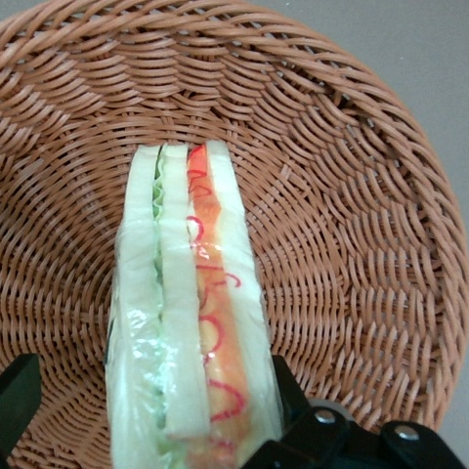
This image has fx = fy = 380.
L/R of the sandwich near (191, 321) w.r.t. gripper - right
